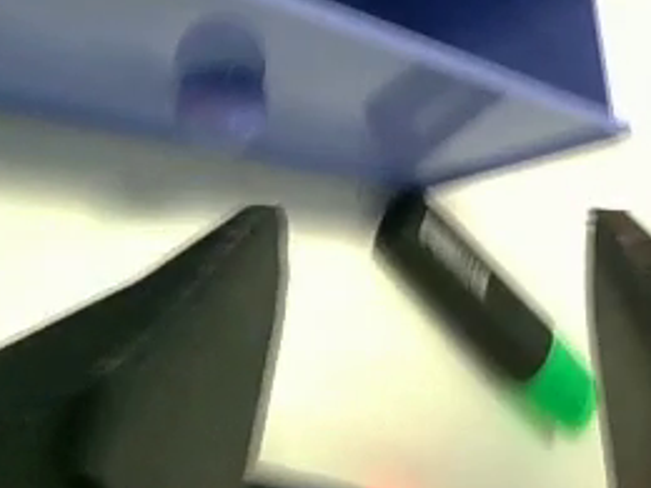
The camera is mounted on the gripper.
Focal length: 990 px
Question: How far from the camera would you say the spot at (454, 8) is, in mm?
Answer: 313 millimeters

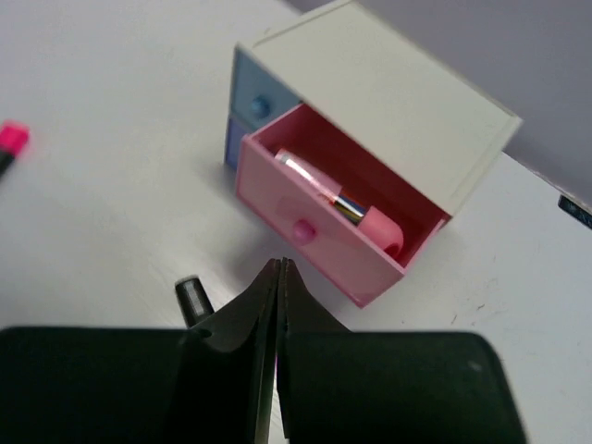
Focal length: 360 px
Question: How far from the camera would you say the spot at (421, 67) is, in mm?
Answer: 357 millimeters

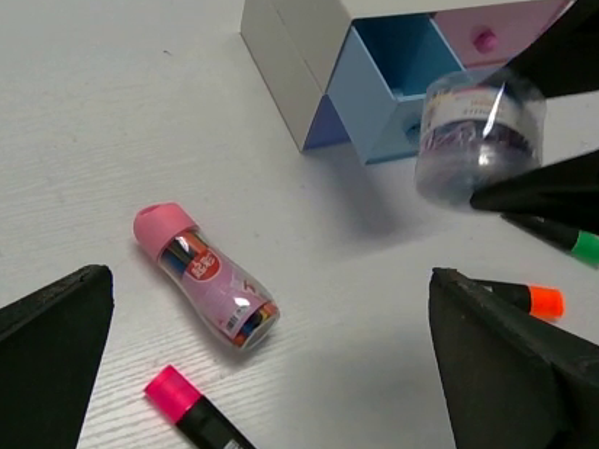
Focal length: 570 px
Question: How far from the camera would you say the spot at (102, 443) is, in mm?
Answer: 375 millimeters

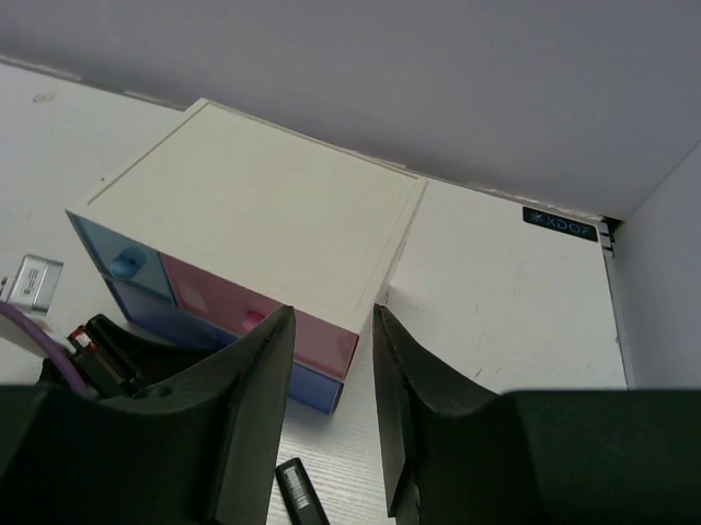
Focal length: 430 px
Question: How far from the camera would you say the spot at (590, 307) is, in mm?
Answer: 526 millimeters

